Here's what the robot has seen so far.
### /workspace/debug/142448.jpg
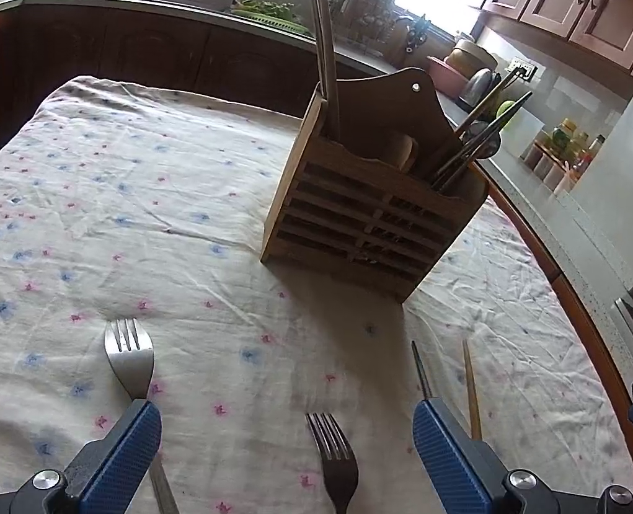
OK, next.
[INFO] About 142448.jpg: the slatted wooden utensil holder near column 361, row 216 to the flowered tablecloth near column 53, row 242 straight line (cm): 24
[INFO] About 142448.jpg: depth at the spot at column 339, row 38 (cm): 147
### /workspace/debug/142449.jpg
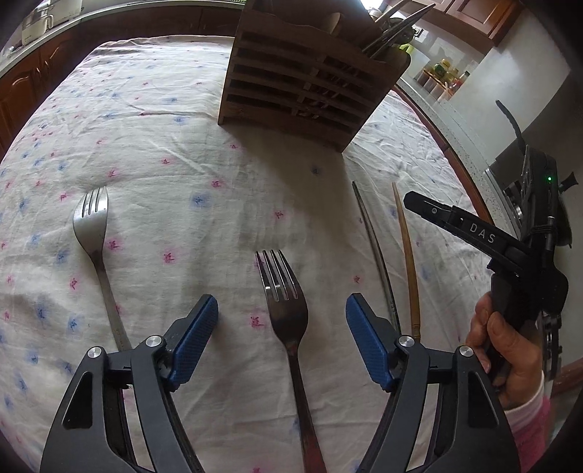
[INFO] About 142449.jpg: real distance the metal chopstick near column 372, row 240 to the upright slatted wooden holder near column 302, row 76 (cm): 16
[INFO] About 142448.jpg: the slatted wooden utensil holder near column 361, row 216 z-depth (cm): 29
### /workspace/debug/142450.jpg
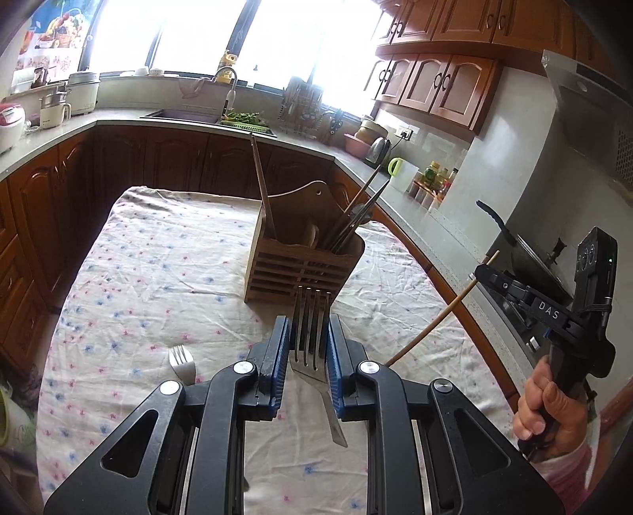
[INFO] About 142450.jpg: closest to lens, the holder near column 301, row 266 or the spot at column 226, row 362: spot at column 226, row 362
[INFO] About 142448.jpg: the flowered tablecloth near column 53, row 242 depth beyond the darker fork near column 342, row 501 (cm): 5
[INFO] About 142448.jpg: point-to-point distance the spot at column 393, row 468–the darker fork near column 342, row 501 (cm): 5
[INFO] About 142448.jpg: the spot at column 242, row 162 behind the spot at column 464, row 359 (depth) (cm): 10
